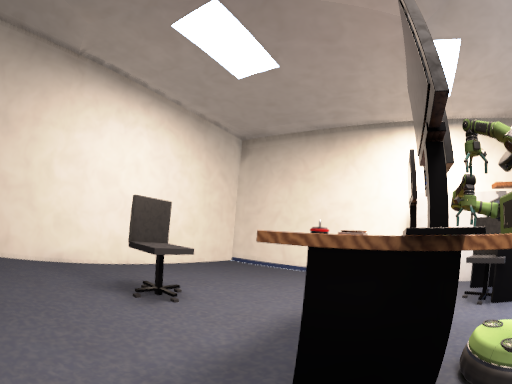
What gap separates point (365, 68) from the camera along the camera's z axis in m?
2.934

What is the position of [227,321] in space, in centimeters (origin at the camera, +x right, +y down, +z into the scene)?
(-22.2, 101.1, 175.5)

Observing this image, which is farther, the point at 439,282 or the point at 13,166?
the point at 13,166

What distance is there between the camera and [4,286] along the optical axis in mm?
1185

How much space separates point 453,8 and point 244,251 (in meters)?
5.806

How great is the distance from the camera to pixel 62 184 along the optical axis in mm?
2665

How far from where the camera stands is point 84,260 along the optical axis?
288.5cm

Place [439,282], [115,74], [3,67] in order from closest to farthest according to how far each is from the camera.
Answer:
1. [439,282]
2. [3,67]
3. [115,74]

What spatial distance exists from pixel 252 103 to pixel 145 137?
1992 mm

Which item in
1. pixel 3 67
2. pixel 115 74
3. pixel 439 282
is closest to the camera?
pixel 439 282

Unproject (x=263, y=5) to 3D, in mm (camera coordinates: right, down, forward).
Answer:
(79, -1958, 2104)

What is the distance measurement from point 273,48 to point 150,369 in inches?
132.79

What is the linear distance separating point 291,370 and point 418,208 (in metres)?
3.681

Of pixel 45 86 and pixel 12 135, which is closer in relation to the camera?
pixel 12 135

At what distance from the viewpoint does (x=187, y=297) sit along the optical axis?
7.497ft

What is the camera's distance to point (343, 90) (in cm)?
358.2

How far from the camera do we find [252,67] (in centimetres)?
323.8

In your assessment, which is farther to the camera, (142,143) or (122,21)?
(142,143)

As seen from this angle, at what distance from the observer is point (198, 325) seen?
159.9 cm

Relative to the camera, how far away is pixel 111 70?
3208 millimetres

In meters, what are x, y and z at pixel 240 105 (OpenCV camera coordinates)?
(-0.289, -1.610, 4.440)

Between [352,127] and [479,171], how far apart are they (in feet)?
9.080

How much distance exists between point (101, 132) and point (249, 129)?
3.261 meters
